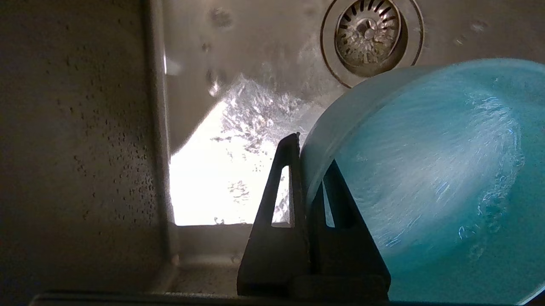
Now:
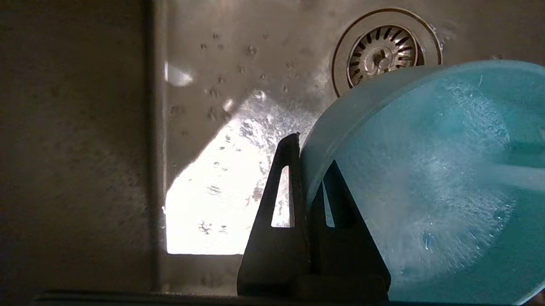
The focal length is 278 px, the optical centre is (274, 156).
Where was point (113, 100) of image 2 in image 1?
[117, 75]
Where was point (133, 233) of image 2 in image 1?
[142, 202]
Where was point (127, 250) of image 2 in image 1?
[138, 217]
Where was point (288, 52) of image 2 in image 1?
[278, 27]
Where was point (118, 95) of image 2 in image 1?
[121, 71]
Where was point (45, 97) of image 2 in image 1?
[60, 65]
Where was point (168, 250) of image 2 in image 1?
[176, 223]
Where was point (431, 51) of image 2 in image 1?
[413, 20]
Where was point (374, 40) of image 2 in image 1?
[358, 11]
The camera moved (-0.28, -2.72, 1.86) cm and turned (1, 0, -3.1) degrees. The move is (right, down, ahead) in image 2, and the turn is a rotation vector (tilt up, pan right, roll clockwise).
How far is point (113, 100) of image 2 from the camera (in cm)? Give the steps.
Same point in image 1: (117, 75)
Lens distortion: small
Without the rotation = (117, 75) rotated by (-1, 0, 3.1) degrees = (122, 72)
Shift in y = 72 - 100 = -28 px
Pixels from centre = 72 - 156 = -84 px
Depth = (focal length · move down - pixels from centre · move ahead) / shift = (278 · (-2.72) - (-84) · 1.86) / (-28) = (-756.16 - (-156.24)) / (-28) = -599.92 / (-28) = 21.4 cm
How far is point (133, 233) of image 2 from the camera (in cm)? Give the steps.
Same point in image 1: (142, 202)
Lens distortion: small
Without the rotation = (142, 202) rotated by (-1, 0, 3.1) degrees = (139, 200)
Shift in y = 200 - 233 = -33 px
Pixels from centre = 200 - 156 = 44 px
Depth = (focal length · move down - pixels from centre · move ahead) / shift = (278 · (-2.72) - 44 · 1.86) / (-33) = (-756.16 - 81.84) / (-33) = -838 / (-33) = 25.4 cm
